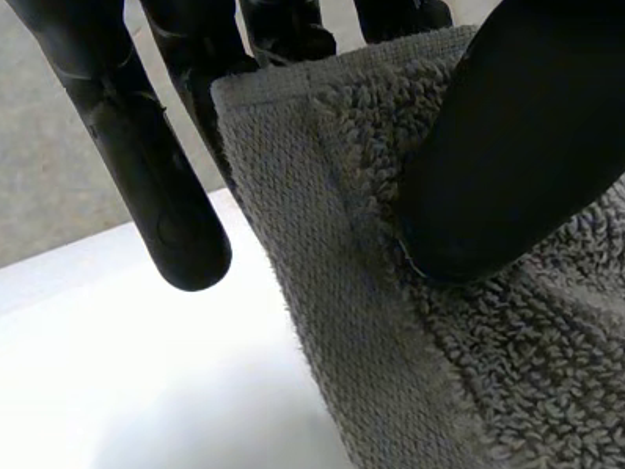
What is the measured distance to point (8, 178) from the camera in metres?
0.543

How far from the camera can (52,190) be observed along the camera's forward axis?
55.5cm

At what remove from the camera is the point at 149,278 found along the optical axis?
0.426 m

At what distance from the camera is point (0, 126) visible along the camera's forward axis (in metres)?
0.533
